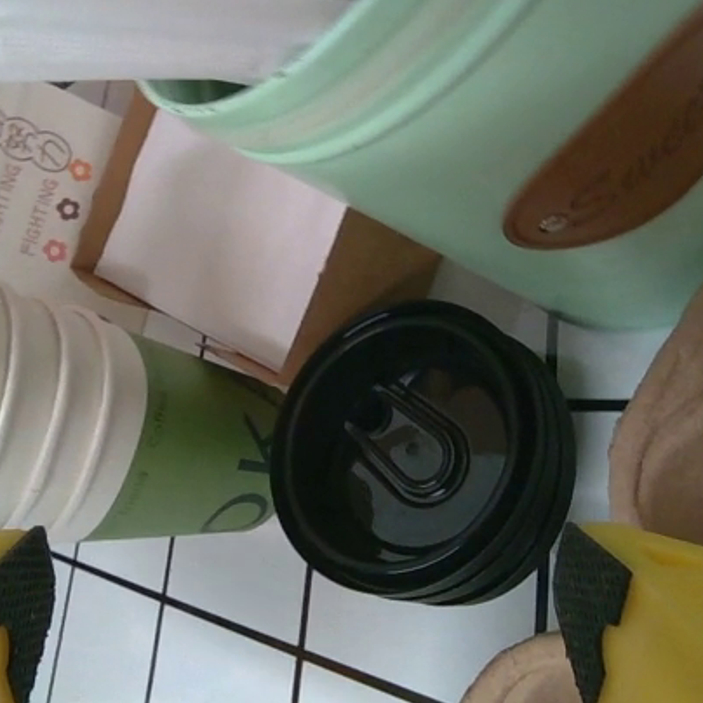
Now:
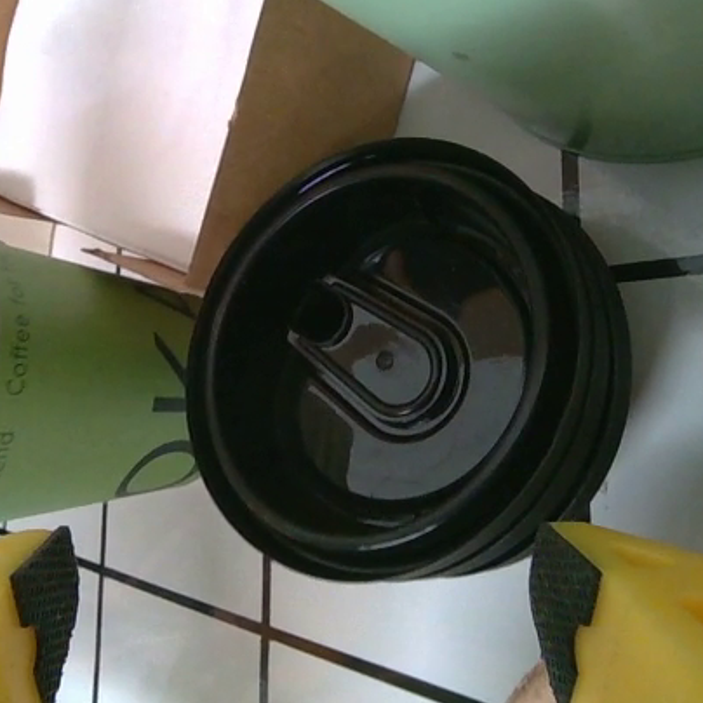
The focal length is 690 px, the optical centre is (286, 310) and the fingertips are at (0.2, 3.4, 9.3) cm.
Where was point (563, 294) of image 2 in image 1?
[529, 418]
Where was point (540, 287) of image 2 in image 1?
[515, 413]
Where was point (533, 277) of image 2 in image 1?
[511, 405]
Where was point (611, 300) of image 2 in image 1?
[564, 424]
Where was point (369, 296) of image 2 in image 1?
[404, 403]
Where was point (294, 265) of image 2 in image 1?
[354, 376]
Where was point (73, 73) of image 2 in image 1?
[190, 206]
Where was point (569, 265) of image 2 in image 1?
[535, 398]
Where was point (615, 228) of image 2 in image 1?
[577, 373]
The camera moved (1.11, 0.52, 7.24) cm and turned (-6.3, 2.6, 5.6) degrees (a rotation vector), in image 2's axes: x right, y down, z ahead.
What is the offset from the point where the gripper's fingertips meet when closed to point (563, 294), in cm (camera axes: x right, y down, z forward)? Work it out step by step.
Match in image 1: (529, 418)
Lens distortion: small
Without the rotation = (529, 418) rotated by (6.3, -2.6, -5.6) degrees = (498, 318)
Parallax in x = 498 - 563 = -65 px
Pixels from centre = 498 - 286 = 212 px
Depth = (focal length · move right - pixels from centre · move ahead) / parallax = (690 · 1.11 - 212 · 7.24) / (-65) = (765.9 - 1534.88) / (-65) = -768.98 / (-65) = 11.8 cm
Right of the camera = (x - centre x) · depth / focal length = (563 - 286) · 11.8 / 690 = 4.7 cm
Down from the camera = (y - centre y) · depth / focal length = (294 - 310) · 11.8 / 690 = -0.3 cm
Offset = (right, down, depth) - fingertips = (4.7, -0.3, 11.8) - (0.2, 3.4, 9.3) = (4.5, -3.7, 2.5) cm
Is that point where the fingertips would close? no
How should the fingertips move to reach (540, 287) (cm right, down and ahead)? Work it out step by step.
Match in image 1: (515, 413)
Lens distortion: small
Without the rotation = (515, 413) rotated by (6.3, -2.6, -5.6) degrees = (484, 315)
Parallax in x = 484 - 540 = -56 px
Pixels from centre = 484 - 286 = 198 px
Depth = (focal length · move right - pixels from centre · move ahead) / parallax = (690 · 1.11 - 198 · 7.24) / (-56) = (765.9 - 1433.52) / (-56) = -667.62 / (-56) = 11.9 cm
Right of the camera = (x - centre x) · depth / focal length = (540 - 286) · 11.9 / 690 = 4.4 cm
Down from the camera = (y - centre y) · depth / focal length = (287 - 310) · 11.9 / 690 = -0.4 cm
Offset = (right, down, depth) - fingertips = (4.4, -0.4, 11.9) - (0.2, 3.4, 9.3) = (4.2, -3.8, 2.6) cm
Is that point where the fingertips would close? no
